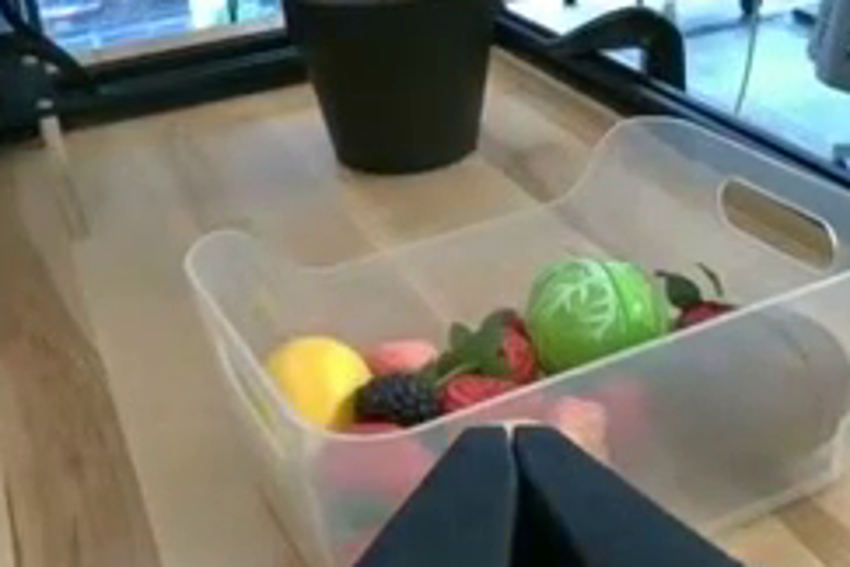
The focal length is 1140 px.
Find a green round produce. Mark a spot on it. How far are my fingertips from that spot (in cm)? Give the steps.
Where the fingertips would meet: at (523, 474), depth ≈ 10.9 cm
Green round produce: at (596, 309), depth ≈ 38.3 cm
Forward = object depth - fingertip depth = 38.3 - 10.9 = 27.4 cm
Right of the fingertips ≈ 5.1 cm
Down from the fingertips ≈ -0.9 cm
Distance = sqrt(forward^2 + right^2 + down^2) = sqrt(27.4^2 + 5.1^2 + (-0.9)^2) = 27.9 cm
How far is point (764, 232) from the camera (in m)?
0.45
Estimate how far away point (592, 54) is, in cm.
71.8
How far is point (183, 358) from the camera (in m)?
0.47
